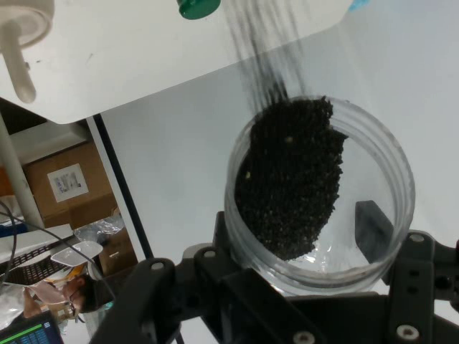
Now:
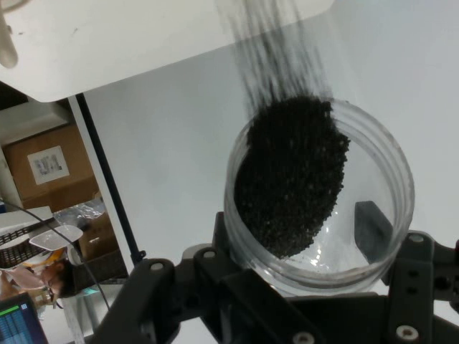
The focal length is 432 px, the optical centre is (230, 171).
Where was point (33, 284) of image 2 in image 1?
[55, 299]
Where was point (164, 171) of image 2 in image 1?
[180, 186]
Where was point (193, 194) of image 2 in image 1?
[209, 208]
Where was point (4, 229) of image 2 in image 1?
[26, 248]
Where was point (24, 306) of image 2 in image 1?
[47, 324]
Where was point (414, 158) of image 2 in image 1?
[432, 166]
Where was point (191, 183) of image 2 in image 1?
[208, 197]
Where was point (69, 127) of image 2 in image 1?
[87, 145]
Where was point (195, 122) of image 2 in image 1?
[210, 137]
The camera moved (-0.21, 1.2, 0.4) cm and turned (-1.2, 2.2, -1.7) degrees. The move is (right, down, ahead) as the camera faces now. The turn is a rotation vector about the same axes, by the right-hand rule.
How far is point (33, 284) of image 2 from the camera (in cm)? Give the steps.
In image 1: (55, 299)
Lens distortion: small
Without the rotation = (55, 299) rotated by (1.2, -2.2, 1.7) degrees = (33, 286)
Shift in y = 286 - 284 = 2 px, too small to triangulate
Depth by eye ≈ 273.5 cm
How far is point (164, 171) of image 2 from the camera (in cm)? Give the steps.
In image 1: (180, 186)
Lens distortion: small
Without the rotation = (180, 186) rotated by (1.2, -2.2, 1.7) degrees = (163, 175)
Shift in y = 175 - 171 = 4 px, too small to triangulate
Depth by eye ≈ 112.5 cm
